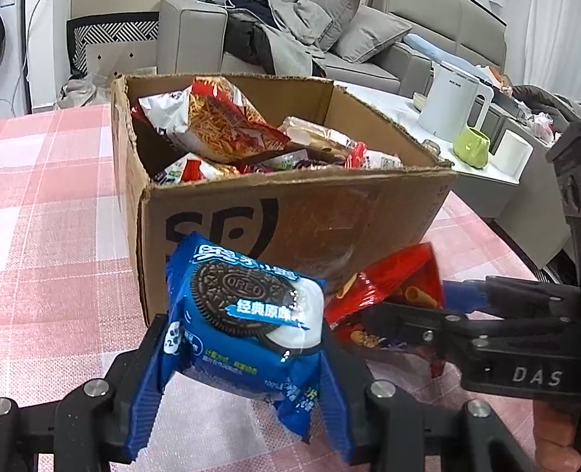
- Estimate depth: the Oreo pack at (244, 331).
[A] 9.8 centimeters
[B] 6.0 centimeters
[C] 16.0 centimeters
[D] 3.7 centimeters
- A
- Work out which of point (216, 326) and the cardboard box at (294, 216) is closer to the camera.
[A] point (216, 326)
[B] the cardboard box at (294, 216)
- A
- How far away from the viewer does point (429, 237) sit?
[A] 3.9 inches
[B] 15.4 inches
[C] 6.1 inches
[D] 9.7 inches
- B
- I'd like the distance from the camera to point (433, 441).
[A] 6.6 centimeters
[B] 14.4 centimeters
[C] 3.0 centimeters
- A
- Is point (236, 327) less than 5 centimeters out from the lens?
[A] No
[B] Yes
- A
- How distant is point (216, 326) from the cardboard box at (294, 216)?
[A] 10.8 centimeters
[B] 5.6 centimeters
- A
